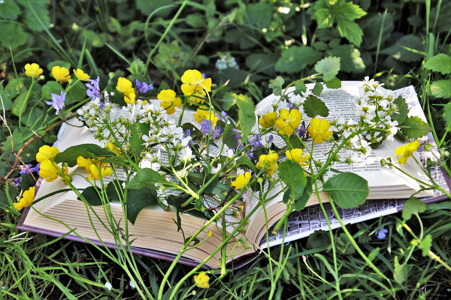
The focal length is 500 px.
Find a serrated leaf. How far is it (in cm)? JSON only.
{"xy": [296, 59], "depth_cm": 47.5}
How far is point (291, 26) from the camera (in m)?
0.506
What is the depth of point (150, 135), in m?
0.353
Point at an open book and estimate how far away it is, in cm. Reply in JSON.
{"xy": [162, 223], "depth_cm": 36.2}
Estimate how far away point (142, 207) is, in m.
0.348
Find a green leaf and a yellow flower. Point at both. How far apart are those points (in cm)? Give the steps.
Green leaf: at (83, 152), depth ≈ 35.2 cm
Yellow flower: at (195, 82), depth ≈ 35.8 cm
Offset in the image plane ≈ 9.2 cm
Depth offset = 35.8 − 35.2 = 0.6 cm
Total distance = √(offset in the image plane² + depth offset²) = √(9.2² + 0.6²) = 9.2 cm
